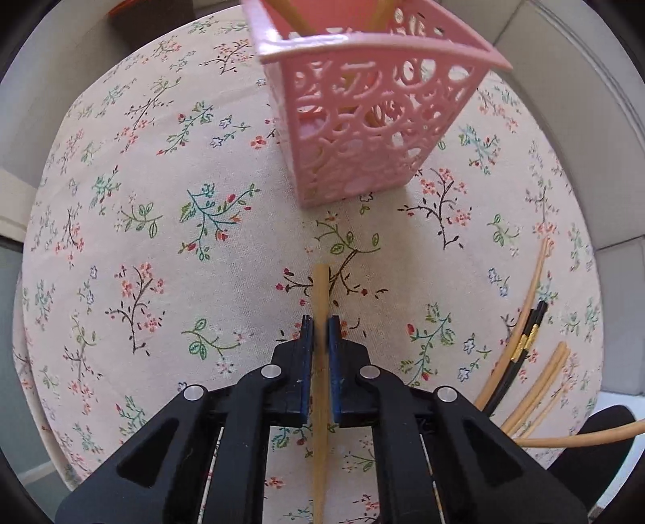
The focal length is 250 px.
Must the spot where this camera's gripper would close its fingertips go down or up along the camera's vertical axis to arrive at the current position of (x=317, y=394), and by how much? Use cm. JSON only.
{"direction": "down", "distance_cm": 3.0}

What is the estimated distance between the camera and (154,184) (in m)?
0.13

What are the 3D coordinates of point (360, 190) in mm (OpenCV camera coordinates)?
(20, -38, 124)

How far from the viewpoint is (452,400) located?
0.06m

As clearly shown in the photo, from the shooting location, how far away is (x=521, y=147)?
5.66 inches

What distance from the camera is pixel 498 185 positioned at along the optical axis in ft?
0.44

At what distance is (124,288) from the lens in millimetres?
116

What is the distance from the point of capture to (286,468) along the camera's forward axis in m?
0.10

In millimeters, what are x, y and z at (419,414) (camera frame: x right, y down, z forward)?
(29, 46, 62)

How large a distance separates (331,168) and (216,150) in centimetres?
8.2

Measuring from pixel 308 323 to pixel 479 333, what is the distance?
0.322 feet

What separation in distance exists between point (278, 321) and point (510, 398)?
16.0 cm

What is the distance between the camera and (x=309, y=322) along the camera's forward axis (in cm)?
11.1

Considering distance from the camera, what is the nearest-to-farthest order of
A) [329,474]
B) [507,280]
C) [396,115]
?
1. [396,115]
2. [329,474]
3. [507,280]

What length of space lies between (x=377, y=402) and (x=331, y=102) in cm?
9.1

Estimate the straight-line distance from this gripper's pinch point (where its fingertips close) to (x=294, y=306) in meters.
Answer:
0.02

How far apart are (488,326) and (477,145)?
125mm

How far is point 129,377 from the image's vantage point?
0.11 m

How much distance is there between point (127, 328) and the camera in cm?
11.2

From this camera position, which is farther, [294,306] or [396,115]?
[294,306]

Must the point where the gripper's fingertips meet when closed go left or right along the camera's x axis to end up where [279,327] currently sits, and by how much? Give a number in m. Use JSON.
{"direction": "left", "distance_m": 0.021}

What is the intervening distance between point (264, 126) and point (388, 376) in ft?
0.49

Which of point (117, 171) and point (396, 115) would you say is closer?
point (396, 115)

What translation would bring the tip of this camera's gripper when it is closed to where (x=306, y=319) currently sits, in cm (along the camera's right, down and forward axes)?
(-0.7, -0.9, -1.7)

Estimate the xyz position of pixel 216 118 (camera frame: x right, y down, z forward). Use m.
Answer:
(-0.072, -0.099, 0.137)

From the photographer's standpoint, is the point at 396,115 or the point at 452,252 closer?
the point at 396,115

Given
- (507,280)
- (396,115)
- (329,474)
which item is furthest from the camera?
(507,280)
